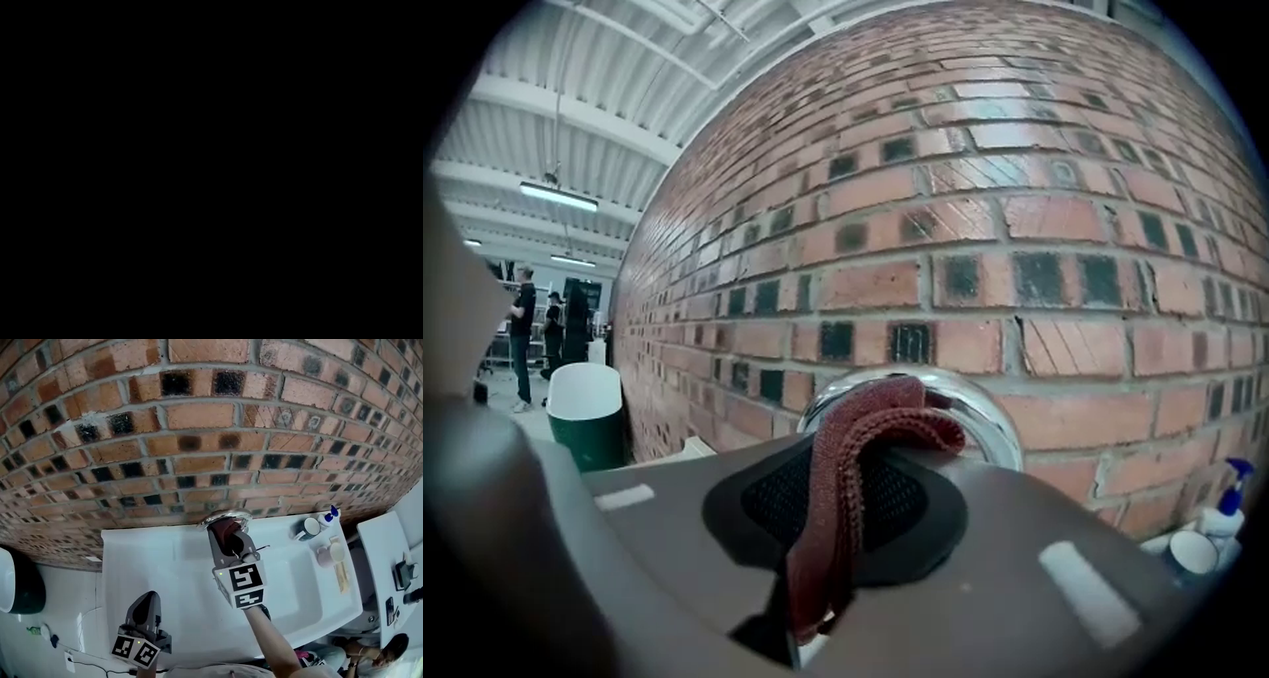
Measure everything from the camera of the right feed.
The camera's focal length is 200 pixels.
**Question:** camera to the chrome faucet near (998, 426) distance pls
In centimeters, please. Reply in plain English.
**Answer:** The camera sees the chrome faucet near (998, 426) at a depth of 7.7 cm.

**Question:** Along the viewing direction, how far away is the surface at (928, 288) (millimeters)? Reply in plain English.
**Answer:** Seen from the camera, the surface at (928, 288) lies at a depth of 175 mm.

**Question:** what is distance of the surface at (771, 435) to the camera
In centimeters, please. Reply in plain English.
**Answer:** The camera is separated from the surface at (771, 435) by 25.6 cm.

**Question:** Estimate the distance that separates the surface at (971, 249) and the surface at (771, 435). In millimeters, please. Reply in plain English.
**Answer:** A straight line from the surface at (971, 249) to the surface at (771, 435) would be 327 mm long.

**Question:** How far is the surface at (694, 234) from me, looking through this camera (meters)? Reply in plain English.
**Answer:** From the lens, the surface at (694, 234) is about 0.448 m away.

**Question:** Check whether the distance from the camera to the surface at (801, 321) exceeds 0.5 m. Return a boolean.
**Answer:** False

